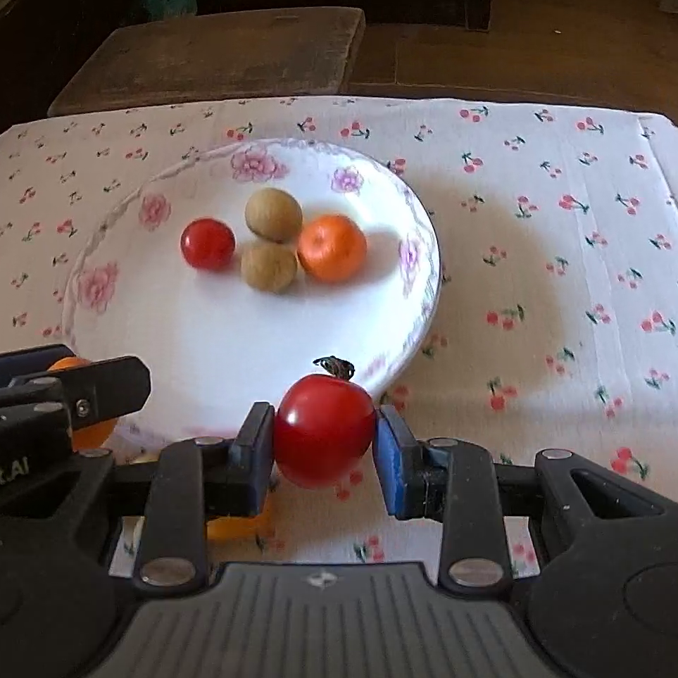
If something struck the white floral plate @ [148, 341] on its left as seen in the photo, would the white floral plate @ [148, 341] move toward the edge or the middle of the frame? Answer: The middle.
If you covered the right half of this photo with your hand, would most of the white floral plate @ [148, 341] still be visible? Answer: Yes.
